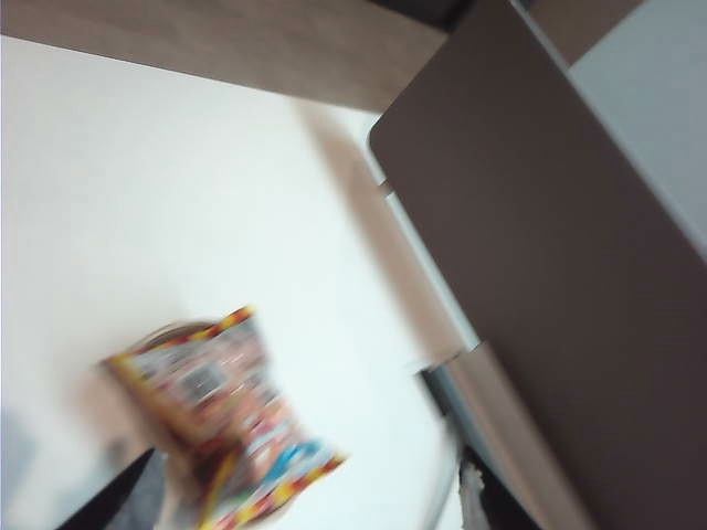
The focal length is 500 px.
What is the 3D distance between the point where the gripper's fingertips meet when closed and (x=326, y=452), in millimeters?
353

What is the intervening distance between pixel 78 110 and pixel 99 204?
136mm

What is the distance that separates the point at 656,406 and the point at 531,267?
215 millimetres

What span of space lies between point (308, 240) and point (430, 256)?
216mm

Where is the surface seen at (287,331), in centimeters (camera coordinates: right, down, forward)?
(-8.5, 8.1, 59.1)

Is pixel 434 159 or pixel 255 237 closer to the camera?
pixel 255 237

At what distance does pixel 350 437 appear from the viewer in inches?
22.03

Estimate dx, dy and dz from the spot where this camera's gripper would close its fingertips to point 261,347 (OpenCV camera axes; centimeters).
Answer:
(-7.7, 3.6, 34.2)

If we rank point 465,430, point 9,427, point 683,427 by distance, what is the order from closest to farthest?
1. point 9,427
2. point 683,427
3. point 465,430

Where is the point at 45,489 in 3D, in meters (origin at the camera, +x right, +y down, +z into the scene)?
(-0.238, 0.172, 0.380)

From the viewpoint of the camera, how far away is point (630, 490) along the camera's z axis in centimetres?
61.2

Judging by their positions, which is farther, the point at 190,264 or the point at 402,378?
the point at 402,378

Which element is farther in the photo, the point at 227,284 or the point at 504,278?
the point at 504,278

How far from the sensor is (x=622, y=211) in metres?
0.579

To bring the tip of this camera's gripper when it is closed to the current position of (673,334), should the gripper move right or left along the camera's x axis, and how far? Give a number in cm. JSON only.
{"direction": "right", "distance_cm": 35.3}

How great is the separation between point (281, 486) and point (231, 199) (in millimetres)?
380

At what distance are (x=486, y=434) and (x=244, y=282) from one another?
386 mm

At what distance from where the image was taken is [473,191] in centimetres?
73.0

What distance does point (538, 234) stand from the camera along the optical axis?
2.162 feet

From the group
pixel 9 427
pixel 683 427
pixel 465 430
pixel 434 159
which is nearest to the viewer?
pixel 9 427

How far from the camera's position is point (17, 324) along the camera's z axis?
43.1 cm

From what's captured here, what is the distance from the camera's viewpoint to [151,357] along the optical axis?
401 mm

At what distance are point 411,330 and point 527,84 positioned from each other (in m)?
0.363

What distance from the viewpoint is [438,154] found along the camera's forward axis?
0.771m

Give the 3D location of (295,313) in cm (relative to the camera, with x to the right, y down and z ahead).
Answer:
(-7.9, 6.1, 61.3)

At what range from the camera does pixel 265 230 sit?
2.164ft

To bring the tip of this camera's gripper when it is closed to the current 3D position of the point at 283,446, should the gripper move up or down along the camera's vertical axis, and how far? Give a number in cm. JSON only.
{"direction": "down", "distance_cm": 10.4}
